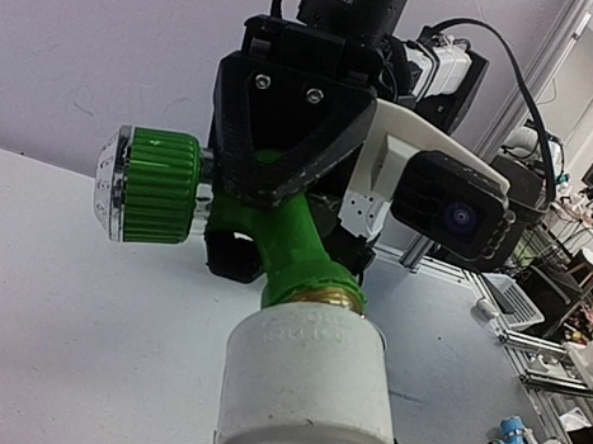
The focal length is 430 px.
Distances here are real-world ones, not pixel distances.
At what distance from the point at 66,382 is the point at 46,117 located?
513mm

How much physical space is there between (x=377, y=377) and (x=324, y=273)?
0.032m

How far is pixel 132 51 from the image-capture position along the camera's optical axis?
2.176 feet

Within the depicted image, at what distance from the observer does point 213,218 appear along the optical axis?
13.9 cm

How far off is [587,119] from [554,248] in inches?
79.34

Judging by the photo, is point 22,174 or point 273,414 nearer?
point 273,414

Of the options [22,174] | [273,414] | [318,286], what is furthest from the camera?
[22,174]

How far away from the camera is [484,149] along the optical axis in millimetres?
825

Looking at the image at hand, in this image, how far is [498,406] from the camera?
68.9 cm

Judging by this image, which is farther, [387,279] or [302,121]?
[387,279]

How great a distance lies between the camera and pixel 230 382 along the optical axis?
0.083m

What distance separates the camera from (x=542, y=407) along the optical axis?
74.1cm

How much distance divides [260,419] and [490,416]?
75.2 centimetres

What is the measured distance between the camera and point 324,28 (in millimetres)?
227

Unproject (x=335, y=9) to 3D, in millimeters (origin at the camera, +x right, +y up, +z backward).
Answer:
(21, 119, -221)

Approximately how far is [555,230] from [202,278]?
4.247 m

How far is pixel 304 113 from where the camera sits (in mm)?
167

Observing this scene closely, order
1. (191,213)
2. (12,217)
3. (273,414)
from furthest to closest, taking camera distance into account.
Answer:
(12,217) → (191,213) → (273,414)

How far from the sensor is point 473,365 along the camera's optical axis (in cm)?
76.4

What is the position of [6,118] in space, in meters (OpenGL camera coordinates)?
(-0.552, 0.204, -0.685)

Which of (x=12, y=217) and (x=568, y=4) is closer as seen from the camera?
(x=12, y=217)

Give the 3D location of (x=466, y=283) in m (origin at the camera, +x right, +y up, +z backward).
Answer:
(0.437, -0.155, -1.044)

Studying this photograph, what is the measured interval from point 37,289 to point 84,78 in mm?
388
